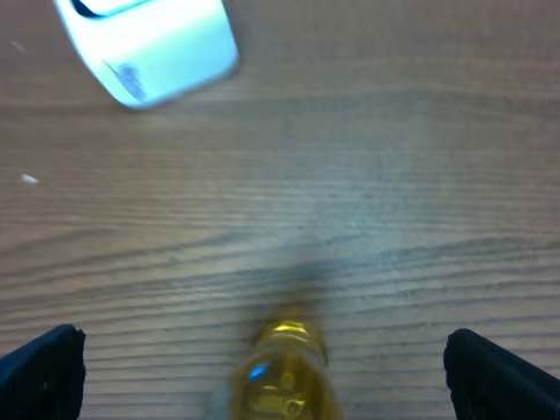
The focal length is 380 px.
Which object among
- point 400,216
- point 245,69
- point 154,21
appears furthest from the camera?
point 245,69

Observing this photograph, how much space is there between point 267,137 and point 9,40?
0.744 feet

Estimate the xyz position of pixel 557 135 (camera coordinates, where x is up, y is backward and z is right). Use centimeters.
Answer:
(4.8, -24.4, 17.8)

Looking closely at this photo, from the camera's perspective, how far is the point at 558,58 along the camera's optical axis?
254 millimetres

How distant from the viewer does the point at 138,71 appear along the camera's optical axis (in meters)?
0.234

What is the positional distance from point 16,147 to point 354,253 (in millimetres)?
254

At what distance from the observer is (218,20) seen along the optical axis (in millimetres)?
227

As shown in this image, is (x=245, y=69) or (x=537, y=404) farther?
(x=245, y=69)

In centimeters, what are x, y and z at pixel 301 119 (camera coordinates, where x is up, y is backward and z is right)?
(6.2, -25.9, 1.5)

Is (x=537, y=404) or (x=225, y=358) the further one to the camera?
(x=225, y=358)

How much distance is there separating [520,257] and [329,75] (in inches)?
6.68

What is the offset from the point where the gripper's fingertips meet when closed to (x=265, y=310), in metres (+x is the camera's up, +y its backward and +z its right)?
(-0.028, -0.140, -0.007)

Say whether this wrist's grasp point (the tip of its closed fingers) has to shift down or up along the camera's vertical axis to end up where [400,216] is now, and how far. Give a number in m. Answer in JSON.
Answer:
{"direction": "up", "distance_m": 0.030}

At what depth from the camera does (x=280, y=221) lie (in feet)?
0.807

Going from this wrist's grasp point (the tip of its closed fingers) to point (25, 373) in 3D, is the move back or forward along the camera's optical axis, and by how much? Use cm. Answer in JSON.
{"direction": "back", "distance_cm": 2.3}

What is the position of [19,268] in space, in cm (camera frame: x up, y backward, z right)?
(-4.0, -25.3, -17.8)

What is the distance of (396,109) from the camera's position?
0.256m

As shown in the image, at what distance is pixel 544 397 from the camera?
64 mm

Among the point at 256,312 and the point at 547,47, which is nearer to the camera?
the point at 256,312

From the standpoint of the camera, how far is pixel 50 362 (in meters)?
0.080

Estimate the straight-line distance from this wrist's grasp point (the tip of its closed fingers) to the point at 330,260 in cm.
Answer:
14.7

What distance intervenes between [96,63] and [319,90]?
0.142 m

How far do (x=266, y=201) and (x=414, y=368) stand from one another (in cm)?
13.5

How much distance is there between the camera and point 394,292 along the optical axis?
0.759ft

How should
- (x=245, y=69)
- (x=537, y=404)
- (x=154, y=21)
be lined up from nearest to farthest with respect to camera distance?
(x=537, y=404) → (x=154, y=21) → (x=245, y=69)

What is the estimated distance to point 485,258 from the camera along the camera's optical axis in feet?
0.759

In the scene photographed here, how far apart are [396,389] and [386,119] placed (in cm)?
16.9
